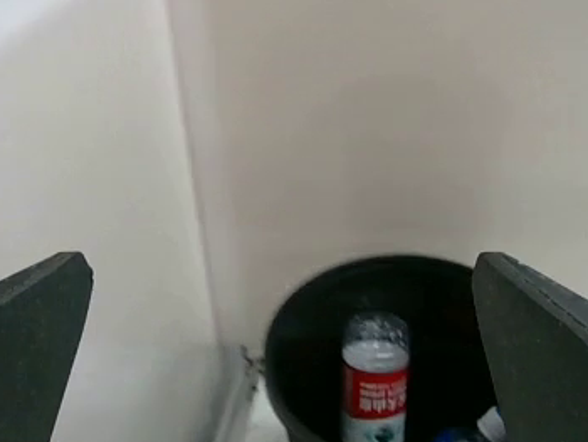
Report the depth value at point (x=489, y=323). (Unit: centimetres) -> 13.9 centimetres
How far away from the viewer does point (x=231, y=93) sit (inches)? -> 27.7 inches
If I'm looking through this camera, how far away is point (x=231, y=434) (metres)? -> 0.843 metres
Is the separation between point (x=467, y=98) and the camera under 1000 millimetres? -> yes
